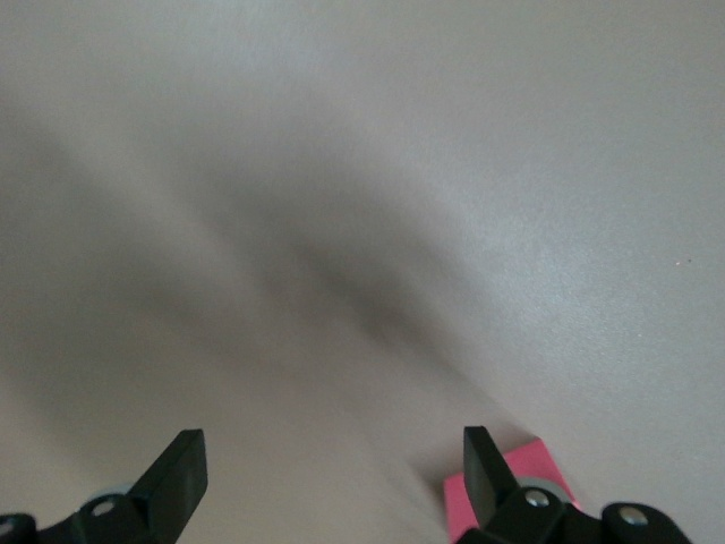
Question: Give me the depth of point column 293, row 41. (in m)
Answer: 0.244 m.

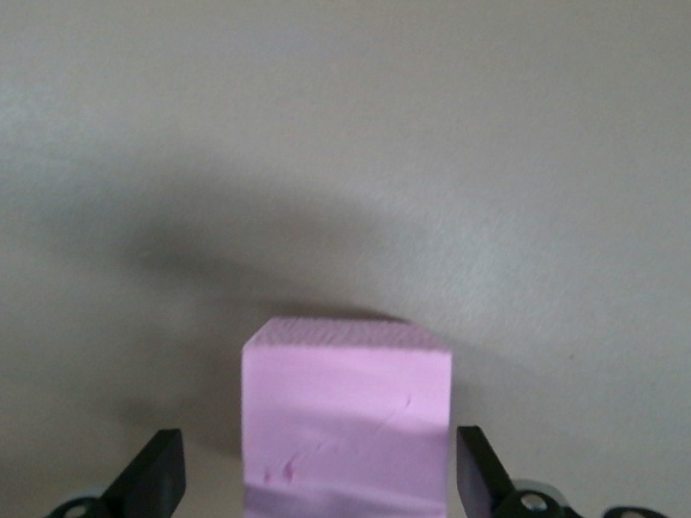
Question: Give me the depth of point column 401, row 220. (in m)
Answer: 0.190 m.

